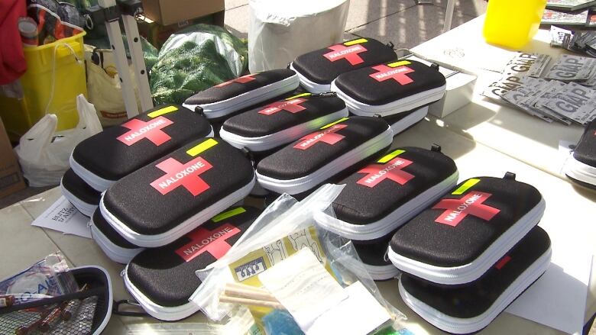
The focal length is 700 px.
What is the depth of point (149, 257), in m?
0.793
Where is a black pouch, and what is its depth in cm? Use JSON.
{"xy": [177, 193], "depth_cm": 80.5}
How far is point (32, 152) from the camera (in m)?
1.332
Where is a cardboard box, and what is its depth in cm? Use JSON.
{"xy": [166, 30], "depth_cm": 182.6}
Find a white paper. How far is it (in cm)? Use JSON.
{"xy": [302, 287], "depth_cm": 74.5}
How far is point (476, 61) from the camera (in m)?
1.202
